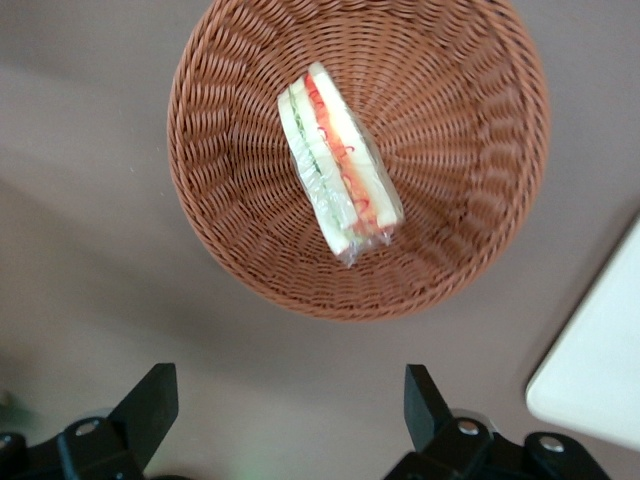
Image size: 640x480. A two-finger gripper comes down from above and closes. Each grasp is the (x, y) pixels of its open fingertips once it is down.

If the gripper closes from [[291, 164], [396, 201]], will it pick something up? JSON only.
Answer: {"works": false, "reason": "finger_hits_object"}

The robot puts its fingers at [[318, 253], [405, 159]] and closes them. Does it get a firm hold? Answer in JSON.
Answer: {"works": true}

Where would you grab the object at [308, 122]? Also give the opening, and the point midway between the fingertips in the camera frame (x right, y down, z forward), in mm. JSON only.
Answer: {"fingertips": [[285, 205], [402, 150]], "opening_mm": 89, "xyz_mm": [13, -45, 267]}

